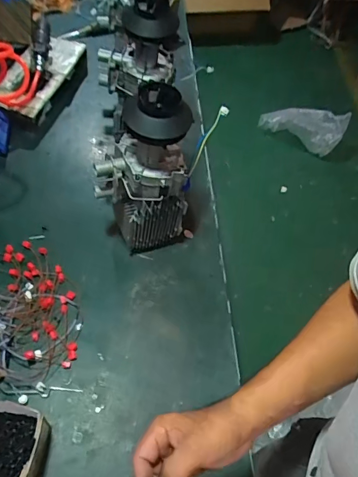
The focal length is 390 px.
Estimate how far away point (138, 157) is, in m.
0.68
